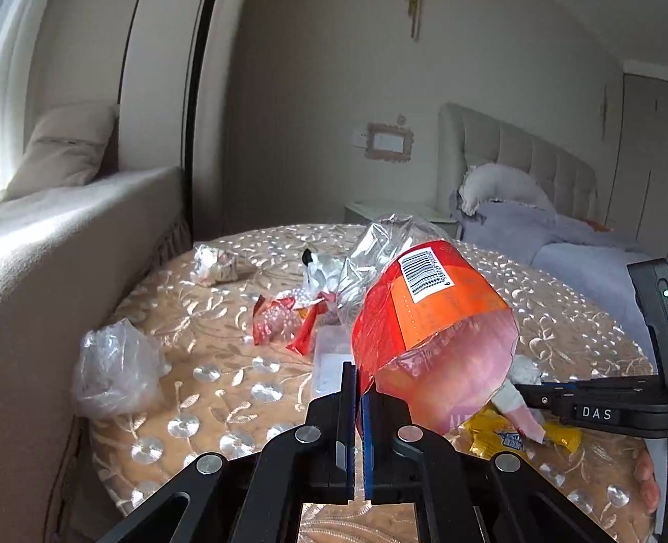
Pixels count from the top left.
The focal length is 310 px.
Operator: Can you tell how far pixel 475,58 is from the camera (m)?
Robot: 1.427 m.
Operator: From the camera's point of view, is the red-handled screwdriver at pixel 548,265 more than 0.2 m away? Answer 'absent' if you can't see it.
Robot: absent
Operator: Pixel 304,87 or the foil wrapper at pixel 215,263, farther from camera? Answer 'absent' if you can't see it.
Robot: Pixel 304,87.
Operator: Where in the image do you see the round table, and how far from the camera (in m)? Answer 'absent' if you can't see it.
Robot: 230,365, 0.252 m
